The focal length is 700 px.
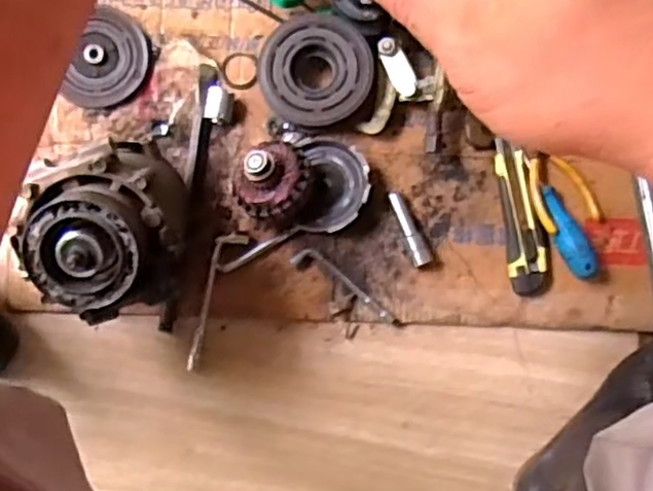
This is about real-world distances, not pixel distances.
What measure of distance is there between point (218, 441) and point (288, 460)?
0.073 metres

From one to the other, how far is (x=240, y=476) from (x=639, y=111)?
60.0 centimetres

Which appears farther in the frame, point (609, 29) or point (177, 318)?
point (177, 318)

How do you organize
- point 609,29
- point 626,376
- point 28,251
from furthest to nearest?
point 626,376 → point 28,251 → point 609,29

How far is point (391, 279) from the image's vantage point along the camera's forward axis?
717 millimetres

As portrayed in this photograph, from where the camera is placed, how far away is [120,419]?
2.318 feet

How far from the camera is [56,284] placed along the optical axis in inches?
21.23

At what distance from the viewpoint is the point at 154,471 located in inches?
27.57

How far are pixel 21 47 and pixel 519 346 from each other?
637 millimetres

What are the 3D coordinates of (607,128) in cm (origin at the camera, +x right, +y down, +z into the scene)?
(7.7, -3.2, 19.5)

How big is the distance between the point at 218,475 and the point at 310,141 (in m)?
0.345

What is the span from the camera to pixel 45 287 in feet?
1.769

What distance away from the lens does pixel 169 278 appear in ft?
1.949

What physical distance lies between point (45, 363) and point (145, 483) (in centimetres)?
15.6

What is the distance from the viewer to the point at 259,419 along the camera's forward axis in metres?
0.706

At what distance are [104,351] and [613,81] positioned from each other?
61.6 cm

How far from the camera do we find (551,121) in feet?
0.655

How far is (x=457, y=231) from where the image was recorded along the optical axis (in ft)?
2.383

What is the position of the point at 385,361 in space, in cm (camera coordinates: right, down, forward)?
(5.9, 11.8, 71.7)

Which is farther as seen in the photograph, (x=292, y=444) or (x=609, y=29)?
(x=292, y=444)

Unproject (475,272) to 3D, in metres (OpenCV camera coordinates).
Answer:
(0.151, 0.027, 0.719)

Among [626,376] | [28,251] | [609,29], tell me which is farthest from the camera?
[626,376]

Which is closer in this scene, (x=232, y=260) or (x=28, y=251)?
(x=28, y=251)
